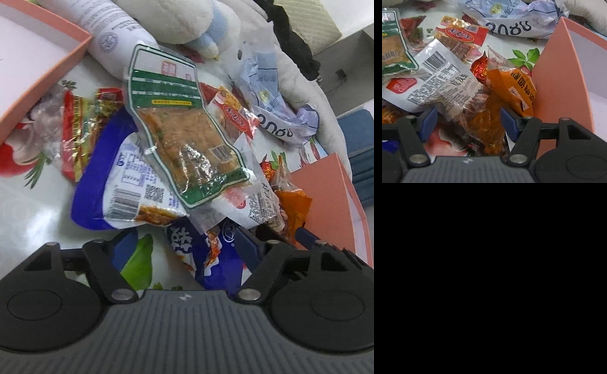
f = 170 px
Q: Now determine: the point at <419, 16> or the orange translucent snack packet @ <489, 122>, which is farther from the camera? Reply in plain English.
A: Comparing the point at <419, 16> with the orange translucent snack packet @ <489, 122>, the object at greater depth is the point at <419, 16>.
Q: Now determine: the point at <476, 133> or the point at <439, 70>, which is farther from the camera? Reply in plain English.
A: Comparing the point at <476, 133> with the point at <439, 70>, the object at greater depth is the point at <439, 70>.
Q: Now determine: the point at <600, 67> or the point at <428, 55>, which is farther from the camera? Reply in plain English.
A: Comparing the point at <600, 67> with the point at <428, 55>, the object at greater depth is the point at <600, 67>.
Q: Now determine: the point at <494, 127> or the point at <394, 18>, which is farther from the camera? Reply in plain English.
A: Comparing the point at <494, 127> with the point at <394, 18>, the object at greater depth is the point at <394, 18>.
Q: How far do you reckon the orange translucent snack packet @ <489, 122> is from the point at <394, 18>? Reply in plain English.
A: The straight-line distance between the orange translucent snack packet @ <489, 122> and the point at <394, 18> is 0.219 m.
